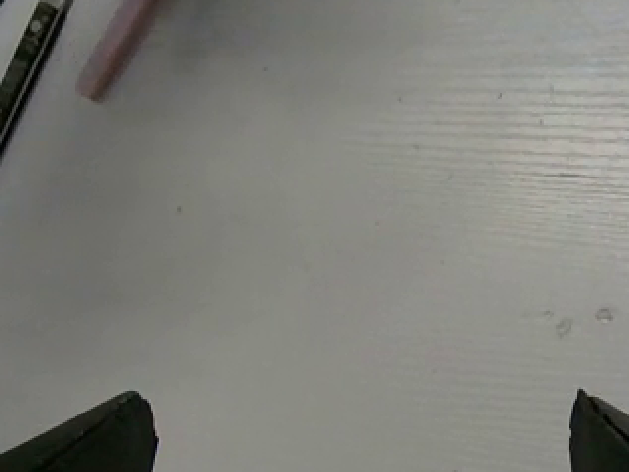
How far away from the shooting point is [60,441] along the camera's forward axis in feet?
0.380

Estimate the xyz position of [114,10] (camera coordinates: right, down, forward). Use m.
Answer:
(-0.093, -0.104, 0.388)

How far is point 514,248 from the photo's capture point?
0.283 meters

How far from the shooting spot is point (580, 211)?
0.274m

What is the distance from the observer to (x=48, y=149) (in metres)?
0.396

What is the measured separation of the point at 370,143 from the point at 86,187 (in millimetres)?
145

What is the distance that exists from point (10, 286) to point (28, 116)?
0.084m

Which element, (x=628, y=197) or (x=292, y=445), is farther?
(x=292, y=445)

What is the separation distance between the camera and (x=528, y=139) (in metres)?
0.287

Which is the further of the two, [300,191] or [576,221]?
[300,191]

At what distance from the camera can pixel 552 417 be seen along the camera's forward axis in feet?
0.877

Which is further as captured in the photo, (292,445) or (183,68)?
(183,68)

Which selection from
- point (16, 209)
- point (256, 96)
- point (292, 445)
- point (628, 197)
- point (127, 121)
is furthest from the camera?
point (16, 209)

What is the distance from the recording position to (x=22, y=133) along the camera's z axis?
0.405 m

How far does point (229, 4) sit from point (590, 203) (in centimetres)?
18.2

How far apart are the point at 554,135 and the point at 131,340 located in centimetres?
20.4

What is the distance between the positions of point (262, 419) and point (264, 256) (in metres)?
0.068

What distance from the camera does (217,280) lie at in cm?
34.1

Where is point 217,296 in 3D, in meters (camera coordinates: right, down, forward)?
(-0.041, 0.027, 0.340)

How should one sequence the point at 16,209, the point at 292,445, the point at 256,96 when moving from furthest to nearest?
1. the point at 16,209
2. the point at 256,96
3. the point at 292,445

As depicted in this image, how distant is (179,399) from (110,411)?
0.216 metres

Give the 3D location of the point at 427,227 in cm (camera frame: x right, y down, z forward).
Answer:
(4.4, -0.3, 30.0)

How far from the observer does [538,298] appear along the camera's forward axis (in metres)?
0.276
